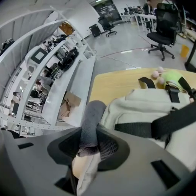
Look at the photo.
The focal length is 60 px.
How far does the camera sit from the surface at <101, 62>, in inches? 61.1 in
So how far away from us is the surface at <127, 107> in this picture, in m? 0.112 m
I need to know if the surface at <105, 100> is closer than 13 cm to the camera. no
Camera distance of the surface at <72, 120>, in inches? 39.1 in
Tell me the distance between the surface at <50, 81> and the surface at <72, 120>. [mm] 1778 mm
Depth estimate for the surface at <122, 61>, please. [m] 1.238 m
